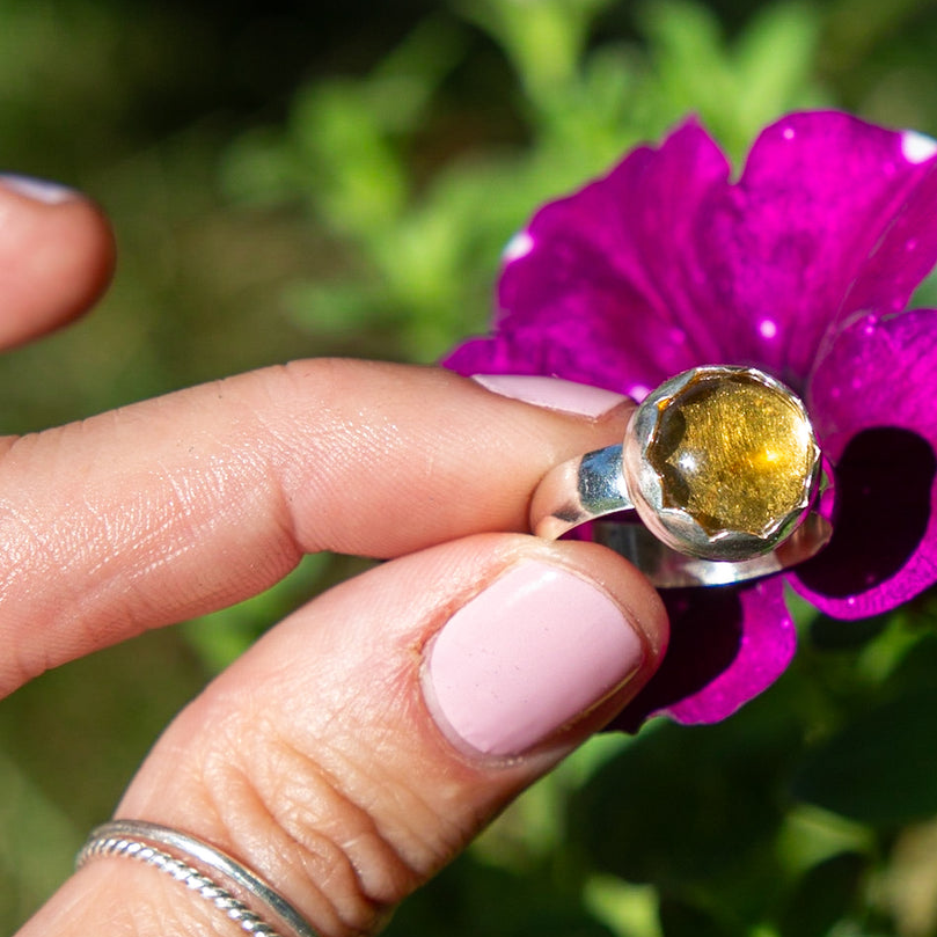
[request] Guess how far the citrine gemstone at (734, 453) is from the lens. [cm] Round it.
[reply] 14 cm
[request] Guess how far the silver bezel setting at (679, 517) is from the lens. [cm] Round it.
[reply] 14 cm
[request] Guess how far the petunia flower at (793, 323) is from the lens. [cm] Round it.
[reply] 16 cm
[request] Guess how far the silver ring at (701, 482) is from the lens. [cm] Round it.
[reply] 14 cm
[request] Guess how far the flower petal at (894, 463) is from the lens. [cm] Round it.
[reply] 15 cm
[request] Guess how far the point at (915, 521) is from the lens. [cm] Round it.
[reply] 15 cm
